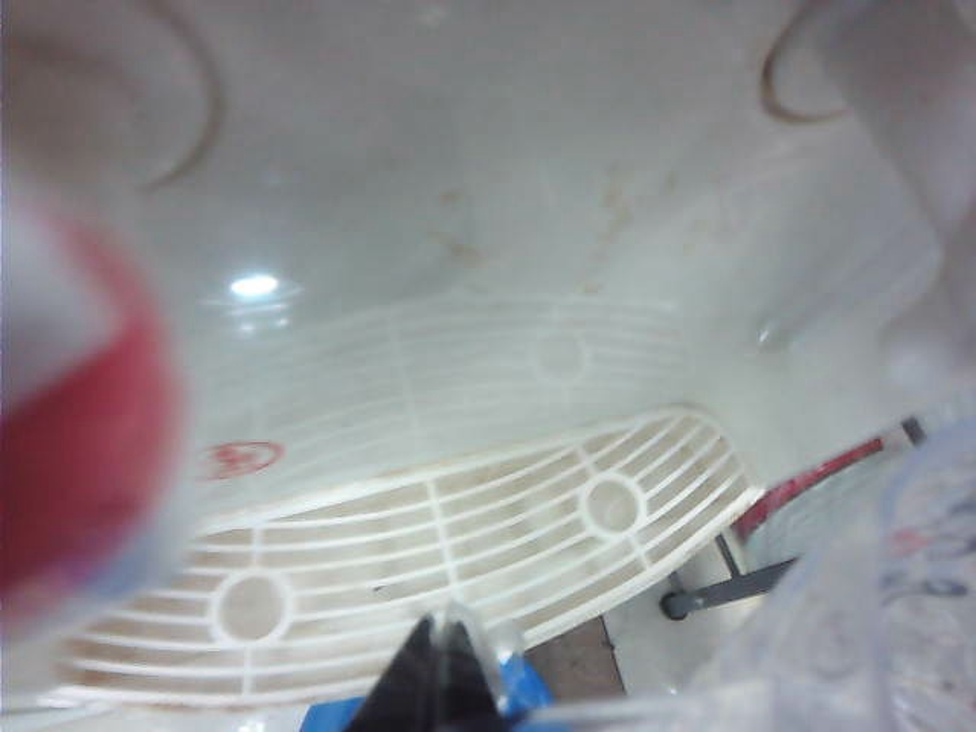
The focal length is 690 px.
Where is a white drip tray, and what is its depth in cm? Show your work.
Location: (459, 520)
Opposite edges: (59, 670), (746, 480)
Span in pixels = √((746 - 59)² + (670 - 480)²) = 713 px
Physical span ≈ 23.0 cm
Depth = focal length · physical span / span in pixels = 690 · 23.0 / 713 = 22.3 cm
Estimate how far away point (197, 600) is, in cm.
21.2
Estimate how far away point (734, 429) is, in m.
0.256
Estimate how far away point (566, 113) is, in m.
0.094
